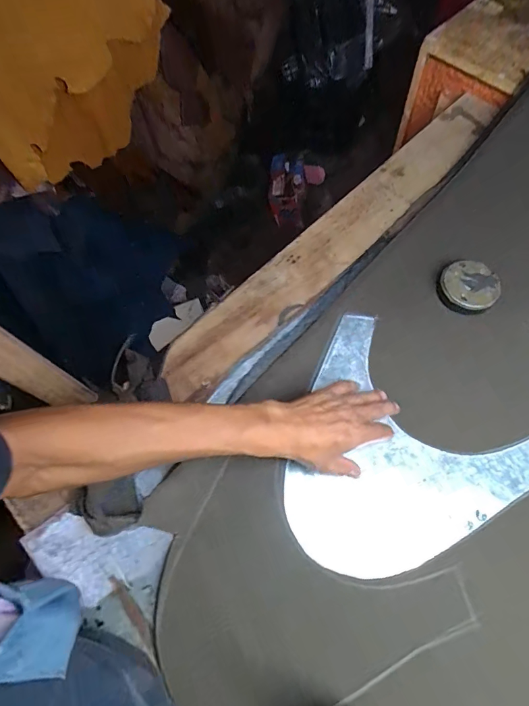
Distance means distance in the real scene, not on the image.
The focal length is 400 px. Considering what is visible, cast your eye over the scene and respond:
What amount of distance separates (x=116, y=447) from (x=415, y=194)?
0.58 m

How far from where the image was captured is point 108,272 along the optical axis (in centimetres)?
139.0

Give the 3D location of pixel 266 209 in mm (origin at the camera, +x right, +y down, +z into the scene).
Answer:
(7, -565, 1569)

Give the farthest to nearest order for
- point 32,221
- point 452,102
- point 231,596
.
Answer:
1. point 32,221
2. point 452,102
3. point 231,596

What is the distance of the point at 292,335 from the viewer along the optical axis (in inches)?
21.42

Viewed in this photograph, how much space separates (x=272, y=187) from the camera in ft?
4.98

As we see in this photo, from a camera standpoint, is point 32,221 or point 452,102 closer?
point 452,102

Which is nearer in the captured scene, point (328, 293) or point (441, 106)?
point (328, 293)

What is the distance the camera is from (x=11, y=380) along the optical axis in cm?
40.1

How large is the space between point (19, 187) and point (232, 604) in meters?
0.97

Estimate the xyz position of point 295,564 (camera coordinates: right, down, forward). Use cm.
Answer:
(3.8, 25.8, 48.5)

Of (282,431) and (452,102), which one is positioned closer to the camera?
(282,431)

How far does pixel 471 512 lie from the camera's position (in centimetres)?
44.7

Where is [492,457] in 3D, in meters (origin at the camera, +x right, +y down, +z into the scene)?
(0.271, 0.124, 0.472)

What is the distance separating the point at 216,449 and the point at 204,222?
4.277 feet

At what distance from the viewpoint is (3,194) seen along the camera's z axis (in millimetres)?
933

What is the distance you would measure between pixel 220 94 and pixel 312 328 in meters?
0.96

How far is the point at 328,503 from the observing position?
18.51 inches

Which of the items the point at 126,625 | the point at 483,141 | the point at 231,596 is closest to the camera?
the point at 126,625

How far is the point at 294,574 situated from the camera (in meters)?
0.48

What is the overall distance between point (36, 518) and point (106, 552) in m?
0.10

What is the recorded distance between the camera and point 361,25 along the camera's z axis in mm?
1414

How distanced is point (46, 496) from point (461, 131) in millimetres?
834
